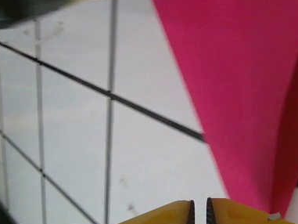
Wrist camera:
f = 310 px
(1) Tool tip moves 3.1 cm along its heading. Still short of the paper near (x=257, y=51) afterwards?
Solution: Yes
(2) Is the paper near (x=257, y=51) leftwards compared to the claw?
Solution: No
